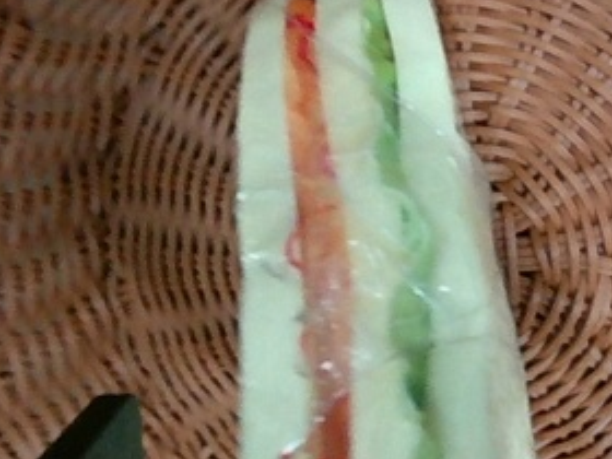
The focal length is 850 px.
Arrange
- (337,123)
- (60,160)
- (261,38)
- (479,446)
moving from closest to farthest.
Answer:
(479,446) < (337,123) < (261,38) < (60,160)

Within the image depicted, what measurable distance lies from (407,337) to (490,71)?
3.90 inches

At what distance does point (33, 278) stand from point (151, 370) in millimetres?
45

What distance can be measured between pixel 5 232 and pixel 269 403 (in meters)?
0.124

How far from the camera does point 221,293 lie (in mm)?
263

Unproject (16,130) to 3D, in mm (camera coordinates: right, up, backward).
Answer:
(-76, 28, -243)

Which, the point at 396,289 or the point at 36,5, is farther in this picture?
the point at 36,5

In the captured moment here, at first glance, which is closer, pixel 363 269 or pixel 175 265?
pixel 363 269

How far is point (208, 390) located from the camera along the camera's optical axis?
0.895 ft

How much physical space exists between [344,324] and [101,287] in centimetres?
13.3

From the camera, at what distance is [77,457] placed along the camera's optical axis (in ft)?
0.448

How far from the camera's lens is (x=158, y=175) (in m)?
0.260

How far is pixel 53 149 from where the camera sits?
254 millimetres

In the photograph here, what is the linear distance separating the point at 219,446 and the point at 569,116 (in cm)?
14.6

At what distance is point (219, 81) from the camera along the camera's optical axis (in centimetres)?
24.6

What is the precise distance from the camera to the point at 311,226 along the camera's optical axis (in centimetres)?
17.4

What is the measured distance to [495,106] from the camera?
0.228 meters

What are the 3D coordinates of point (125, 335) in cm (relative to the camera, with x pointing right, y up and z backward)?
(-5.3, -3.1, -27.6)

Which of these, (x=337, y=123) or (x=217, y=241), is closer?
(x=337, y=123)

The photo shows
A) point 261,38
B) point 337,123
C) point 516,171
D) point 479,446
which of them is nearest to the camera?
point 479,446

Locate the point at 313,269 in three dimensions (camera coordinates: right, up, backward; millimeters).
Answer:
(2, -8, -168)

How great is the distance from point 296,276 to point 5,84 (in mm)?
111

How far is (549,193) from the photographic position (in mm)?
229
